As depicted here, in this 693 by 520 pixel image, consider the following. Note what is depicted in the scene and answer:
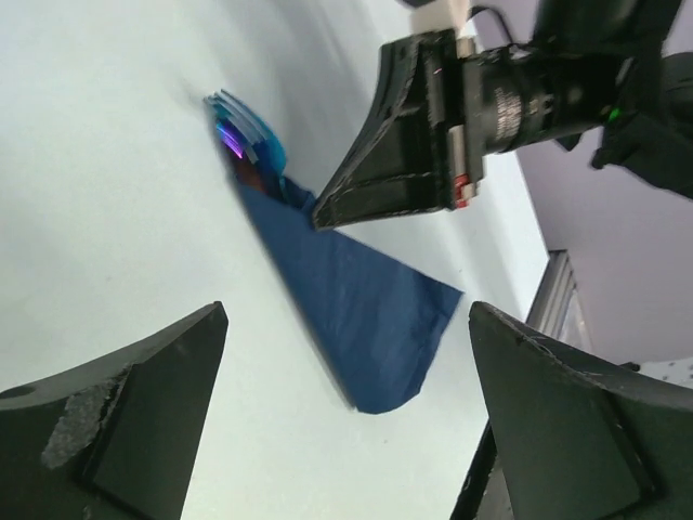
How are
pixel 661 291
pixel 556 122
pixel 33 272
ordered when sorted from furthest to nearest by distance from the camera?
pixel 661 291, pixel 556 122, pixel 33 272

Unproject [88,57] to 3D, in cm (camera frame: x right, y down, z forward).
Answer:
(-12.9, -10.1, 20.6)

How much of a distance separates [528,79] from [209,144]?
0.195 metres

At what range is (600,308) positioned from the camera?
0.798 metres

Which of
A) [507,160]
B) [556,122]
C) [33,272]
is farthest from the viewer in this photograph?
[507,160]

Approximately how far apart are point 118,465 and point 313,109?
0.934ft

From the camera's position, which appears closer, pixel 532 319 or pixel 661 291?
pixel 532 319

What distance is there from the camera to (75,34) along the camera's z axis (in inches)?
7.98

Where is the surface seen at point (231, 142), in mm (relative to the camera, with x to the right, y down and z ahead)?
(-71, -71, 250)

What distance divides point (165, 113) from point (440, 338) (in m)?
0.309

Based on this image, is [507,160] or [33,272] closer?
[33,272]

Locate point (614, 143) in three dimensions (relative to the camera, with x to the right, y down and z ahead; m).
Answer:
(0.159, -0.072, 0.252)

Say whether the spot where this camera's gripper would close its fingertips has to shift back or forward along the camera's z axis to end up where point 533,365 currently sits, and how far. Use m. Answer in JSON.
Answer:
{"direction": "back", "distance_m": 0.051}

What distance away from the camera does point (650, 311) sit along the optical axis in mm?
748

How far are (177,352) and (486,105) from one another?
217 millimetres

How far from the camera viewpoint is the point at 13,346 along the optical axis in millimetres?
174

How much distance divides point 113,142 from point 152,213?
39 millimetres

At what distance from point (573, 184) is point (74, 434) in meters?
0.763

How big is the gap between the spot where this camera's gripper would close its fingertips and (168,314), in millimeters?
120

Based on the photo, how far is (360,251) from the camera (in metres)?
0.340

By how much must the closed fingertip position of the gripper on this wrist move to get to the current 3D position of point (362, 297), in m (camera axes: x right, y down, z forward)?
(0.011, 0.009, 0.186)

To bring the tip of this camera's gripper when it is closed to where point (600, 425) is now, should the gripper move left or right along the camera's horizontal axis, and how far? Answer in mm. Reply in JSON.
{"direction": "right", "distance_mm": 45}

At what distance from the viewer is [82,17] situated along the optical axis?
0.206m

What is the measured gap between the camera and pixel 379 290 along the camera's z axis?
353mm

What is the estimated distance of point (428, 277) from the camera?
410 millimetres

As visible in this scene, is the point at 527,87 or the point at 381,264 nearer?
the point at 527,87

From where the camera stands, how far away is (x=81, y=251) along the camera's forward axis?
0.641 ft
